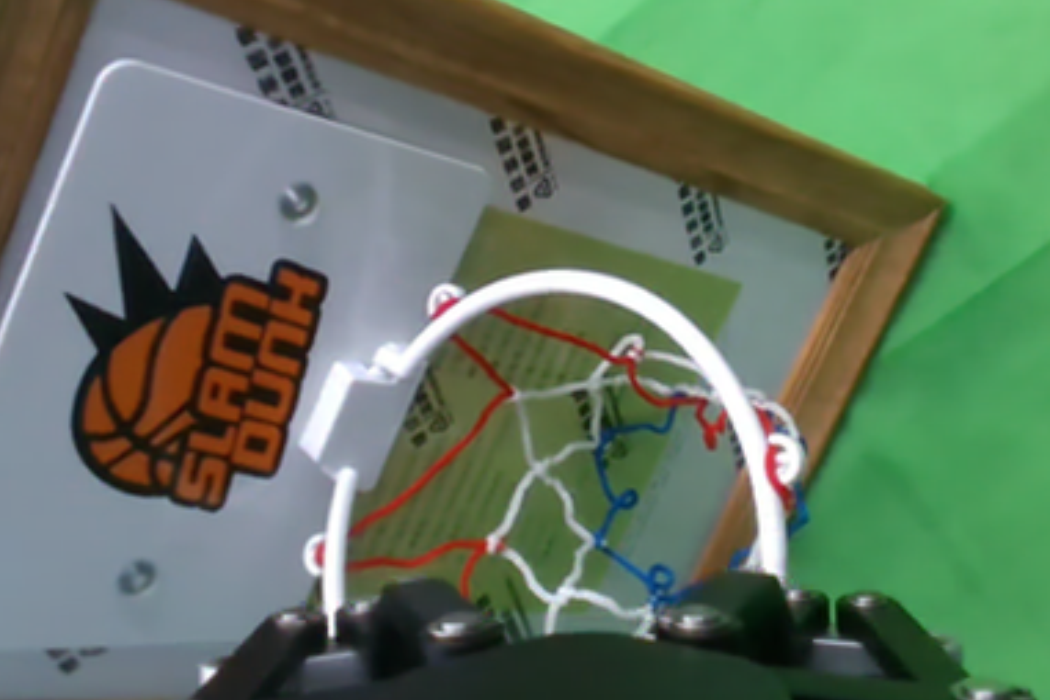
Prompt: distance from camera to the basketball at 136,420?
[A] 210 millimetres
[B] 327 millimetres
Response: B

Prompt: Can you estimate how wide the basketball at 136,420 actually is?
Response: 25 millimetres

